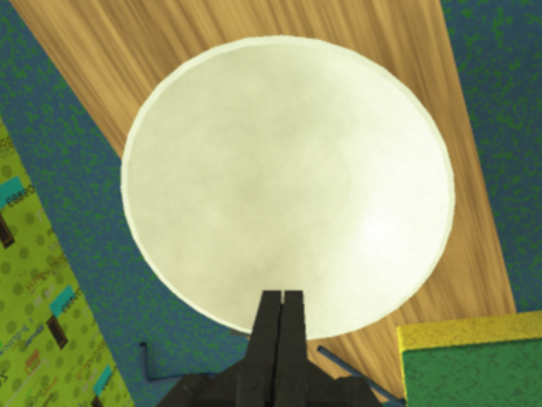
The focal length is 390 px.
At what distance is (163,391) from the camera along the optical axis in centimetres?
37.7

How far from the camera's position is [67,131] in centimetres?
27.1

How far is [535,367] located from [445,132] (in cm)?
18.6

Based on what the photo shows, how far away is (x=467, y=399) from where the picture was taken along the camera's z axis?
28.3 centimetres

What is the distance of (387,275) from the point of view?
0.239 meters

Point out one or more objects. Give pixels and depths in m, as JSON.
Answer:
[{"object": "bowl", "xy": [287, 183], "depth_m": 0.259}, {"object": "sponge", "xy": [480, 363], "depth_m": 0.266}]

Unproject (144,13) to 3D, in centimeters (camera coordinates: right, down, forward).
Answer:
(-6.8, -10.3, 23.3)

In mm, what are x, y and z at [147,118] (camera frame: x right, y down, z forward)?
(-60, -40, 203)

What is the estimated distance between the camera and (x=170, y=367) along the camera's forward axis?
0.360 metres

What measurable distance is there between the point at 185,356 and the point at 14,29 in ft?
0.876

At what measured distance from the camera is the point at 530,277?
26.7cm

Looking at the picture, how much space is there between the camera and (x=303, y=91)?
222mm

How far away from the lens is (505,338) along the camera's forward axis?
26.2 cm
